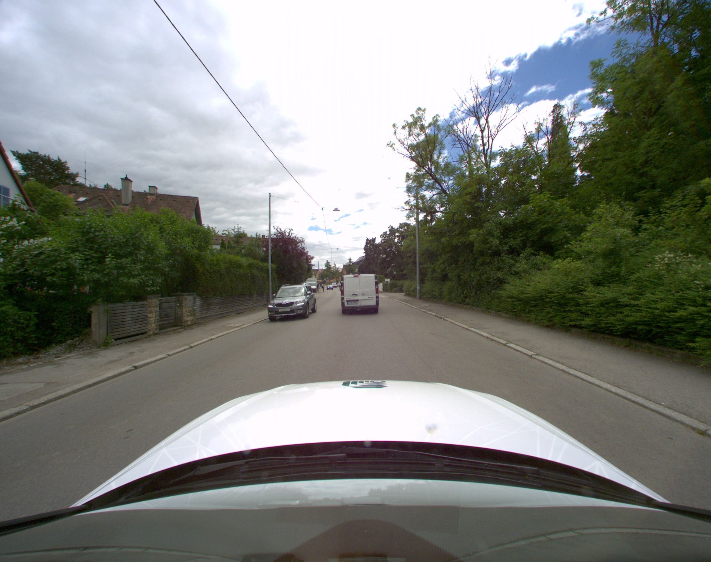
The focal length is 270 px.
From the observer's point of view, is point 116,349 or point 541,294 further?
point 541,294

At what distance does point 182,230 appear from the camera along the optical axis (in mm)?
10289

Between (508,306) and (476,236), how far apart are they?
3.18 metres

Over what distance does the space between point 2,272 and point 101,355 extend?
250cm

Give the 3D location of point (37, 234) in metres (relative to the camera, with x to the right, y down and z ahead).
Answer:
(-8.83, -1.21, 7.27)

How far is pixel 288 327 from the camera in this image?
9.51m

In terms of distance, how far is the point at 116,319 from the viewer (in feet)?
23.1

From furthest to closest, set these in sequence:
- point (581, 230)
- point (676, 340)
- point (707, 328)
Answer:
point (581, 230) → point (676, 340) → point (707, 328)

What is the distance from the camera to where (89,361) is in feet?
18.2

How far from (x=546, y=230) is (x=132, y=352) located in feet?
46.7

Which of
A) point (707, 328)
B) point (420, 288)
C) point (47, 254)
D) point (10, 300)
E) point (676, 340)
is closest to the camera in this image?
point (707, 328)

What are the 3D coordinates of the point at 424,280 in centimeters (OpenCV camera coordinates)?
(564, 9, 2357)

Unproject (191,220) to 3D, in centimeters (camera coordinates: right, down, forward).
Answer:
(-760, -261, 1195)

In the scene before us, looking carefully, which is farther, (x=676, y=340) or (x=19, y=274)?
(x=19, y=274)

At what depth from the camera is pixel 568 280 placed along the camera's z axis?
6.86m

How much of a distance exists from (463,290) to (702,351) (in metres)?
10.2

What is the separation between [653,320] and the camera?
16.4 feet

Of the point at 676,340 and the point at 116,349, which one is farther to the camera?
the point at 116,349

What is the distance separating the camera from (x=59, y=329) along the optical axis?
21.4 feet

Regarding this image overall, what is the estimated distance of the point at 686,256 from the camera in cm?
531

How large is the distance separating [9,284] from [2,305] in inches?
17.6

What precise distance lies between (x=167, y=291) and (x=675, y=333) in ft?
49.3

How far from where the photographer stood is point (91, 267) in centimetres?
665
